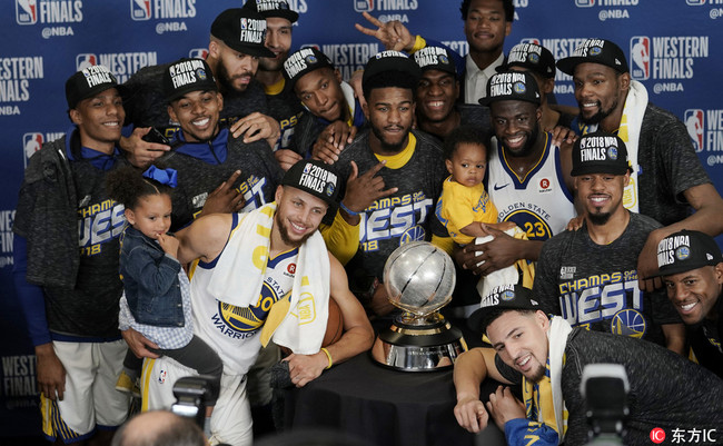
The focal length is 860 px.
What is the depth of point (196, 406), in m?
1.90
